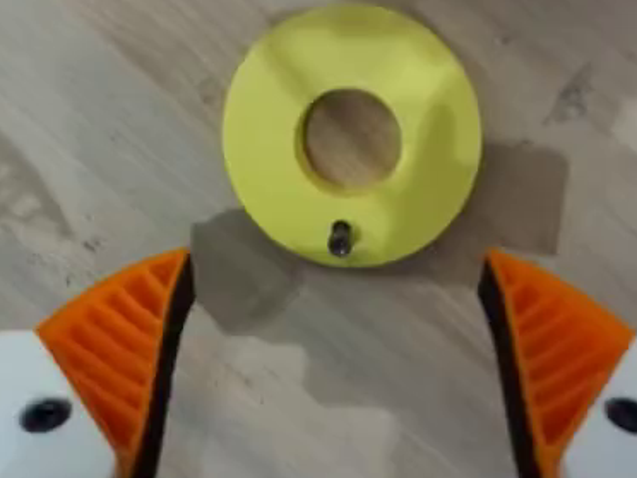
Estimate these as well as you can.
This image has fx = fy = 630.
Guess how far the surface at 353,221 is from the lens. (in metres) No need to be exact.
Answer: 0.22 metres.
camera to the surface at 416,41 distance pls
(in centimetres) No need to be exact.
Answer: 20 centimetres.
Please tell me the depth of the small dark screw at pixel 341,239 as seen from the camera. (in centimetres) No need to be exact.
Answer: 22 centimetres.
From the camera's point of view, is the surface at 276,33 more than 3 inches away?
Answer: Yes.
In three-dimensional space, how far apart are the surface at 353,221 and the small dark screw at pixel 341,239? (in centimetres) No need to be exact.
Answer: 1 centimetre.
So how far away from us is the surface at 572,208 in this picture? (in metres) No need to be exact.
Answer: 0.23 metres.
